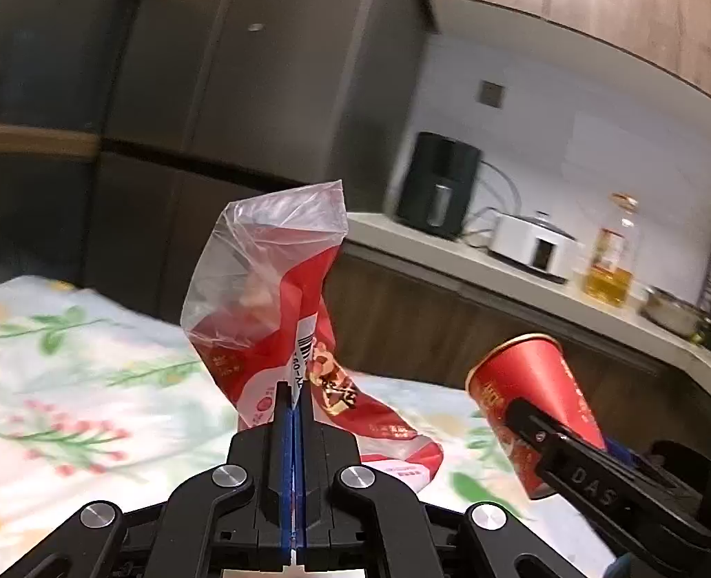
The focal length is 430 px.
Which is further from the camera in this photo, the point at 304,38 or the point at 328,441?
the point at 304,38

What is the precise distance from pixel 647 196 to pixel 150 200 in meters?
1.625

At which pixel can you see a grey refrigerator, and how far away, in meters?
(271, 25), 0.806 meters

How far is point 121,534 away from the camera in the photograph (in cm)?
5.9

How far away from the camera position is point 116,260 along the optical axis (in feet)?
3.433

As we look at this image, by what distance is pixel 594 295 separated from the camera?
1.153m

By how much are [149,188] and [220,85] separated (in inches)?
12.88

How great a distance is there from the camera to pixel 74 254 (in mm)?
1119

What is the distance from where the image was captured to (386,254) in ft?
3.192

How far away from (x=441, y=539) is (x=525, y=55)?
1.596 meters

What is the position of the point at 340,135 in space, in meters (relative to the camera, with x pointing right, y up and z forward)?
(-0.026, 0.330, 0.862)

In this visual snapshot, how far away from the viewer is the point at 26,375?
11.11 inches

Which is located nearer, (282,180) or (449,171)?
(282,180)

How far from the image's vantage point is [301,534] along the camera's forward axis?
0.236 feet

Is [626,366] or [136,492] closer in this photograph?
[136,492]

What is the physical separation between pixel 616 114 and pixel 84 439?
1681 mm

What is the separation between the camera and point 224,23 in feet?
2.732

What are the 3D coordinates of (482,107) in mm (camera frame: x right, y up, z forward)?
(469, 636, 1351)
